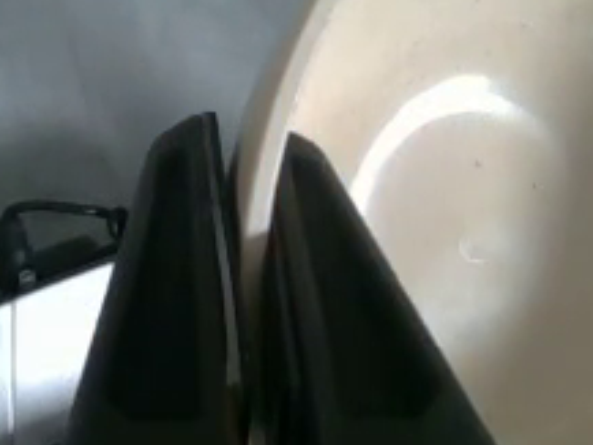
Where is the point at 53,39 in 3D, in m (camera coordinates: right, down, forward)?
(-0.218, -0.164, 0.767)

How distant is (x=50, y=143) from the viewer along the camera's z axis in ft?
2.522

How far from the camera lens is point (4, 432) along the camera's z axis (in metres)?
0.497

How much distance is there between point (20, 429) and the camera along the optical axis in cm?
50.2

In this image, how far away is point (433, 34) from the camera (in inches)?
6.11

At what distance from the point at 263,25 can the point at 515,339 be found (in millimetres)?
731

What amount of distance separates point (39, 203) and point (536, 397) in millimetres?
632

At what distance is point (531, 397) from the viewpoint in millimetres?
177

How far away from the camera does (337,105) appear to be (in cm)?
14.7

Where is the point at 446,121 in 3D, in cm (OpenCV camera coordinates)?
(2.7, -1.9, 16.8)

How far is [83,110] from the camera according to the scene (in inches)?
30.79

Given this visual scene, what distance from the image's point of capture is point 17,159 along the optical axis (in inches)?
29.72

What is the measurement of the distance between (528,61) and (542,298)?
0.045 metres

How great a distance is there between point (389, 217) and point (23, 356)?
38.8 cm

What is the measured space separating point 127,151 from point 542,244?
2.177 feet

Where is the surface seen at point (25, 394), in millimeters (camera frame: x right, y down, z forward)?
(-158, 100, 504)

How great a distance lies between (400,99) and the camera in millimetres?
161
